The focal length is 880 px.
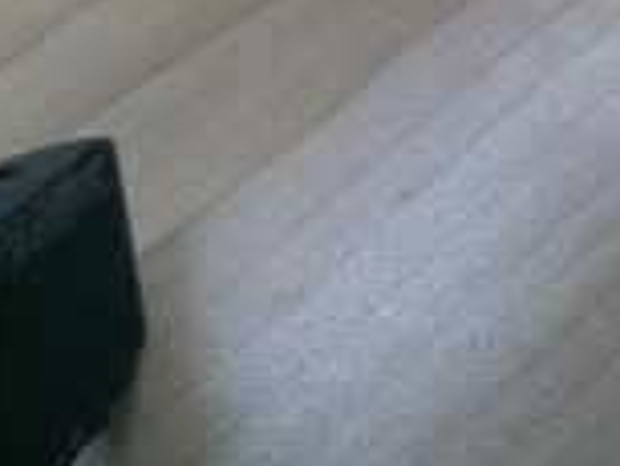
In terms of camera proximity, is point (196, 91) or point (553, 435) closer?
point (553, 435)

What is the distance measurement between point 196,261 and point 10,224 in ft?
0.105

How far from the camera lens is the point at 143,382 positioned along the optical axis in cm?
10.2

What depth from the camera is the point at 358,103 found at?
0.108 metres

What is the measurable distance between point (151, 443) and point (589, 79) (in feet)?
0.212

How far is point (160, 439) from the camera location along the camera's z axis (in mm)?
99

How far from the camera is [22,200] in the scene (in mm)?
78

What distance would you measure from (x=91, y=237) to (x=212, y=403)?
0.026m

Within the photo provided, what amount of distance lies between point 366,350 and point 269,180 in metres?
0.024

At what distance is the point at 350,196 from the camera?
10.4 centimetres

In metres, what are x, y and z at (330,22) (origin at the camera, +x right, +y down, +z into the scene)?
(0.003, -0.027, 0.113)

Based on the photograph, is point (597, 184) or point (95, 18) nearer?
point (597, 184)

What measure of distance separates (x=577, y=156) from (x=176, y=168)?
47 mm

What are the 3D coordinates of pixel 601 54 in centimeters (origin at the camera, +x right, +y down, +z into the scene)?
(3.6, -2.2, 10.4)

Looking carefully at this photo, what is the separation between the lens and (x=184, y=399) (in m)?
0.100

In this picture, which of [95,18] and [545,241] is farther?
[95,18]

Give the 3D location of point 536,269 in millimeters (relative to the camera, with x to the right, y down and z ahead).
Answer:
(25, 4, 97)

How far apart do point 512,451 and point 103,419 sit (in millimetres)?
40

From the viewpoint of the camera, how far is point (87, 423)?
84 mm

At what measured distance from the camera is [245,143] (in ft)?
0.358

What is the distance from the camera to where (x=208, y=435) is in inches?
3.88
